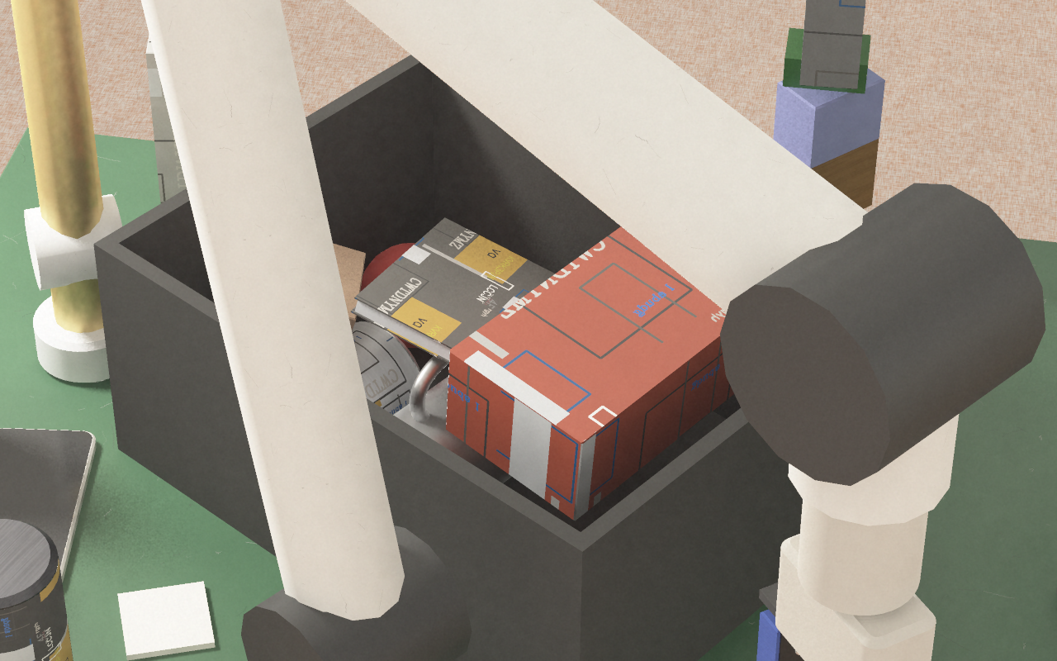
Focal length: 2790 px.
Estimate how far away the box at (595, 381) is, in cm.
165.2
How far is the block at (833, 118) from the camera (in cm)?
188.6
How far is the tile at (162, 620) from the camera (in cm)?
168.0
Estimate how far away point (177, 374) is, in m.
1.72
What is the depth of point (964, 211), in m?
1.04
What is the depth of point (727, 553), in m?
1.65
